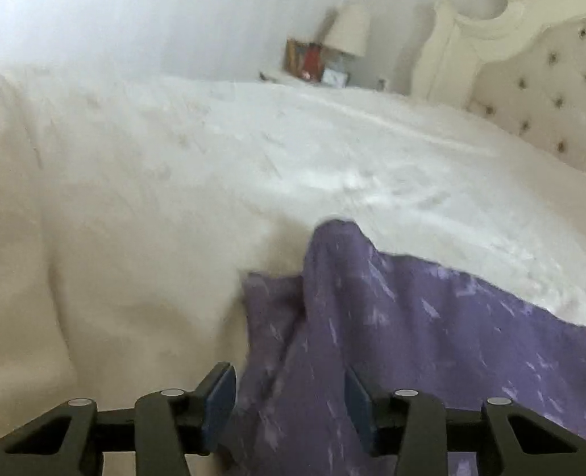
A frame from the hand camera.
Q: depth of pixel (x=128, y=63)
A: Somewhere near 56.6 inches.
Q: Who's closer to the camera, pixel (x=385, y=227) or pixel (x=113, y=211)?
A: Going with pixel (x=113, y=211).
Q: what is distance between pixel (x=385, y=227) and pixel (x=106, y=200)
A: That's roughly 13.2 inches.
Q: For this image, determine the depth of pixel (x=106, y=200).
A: About 15.3 inches.
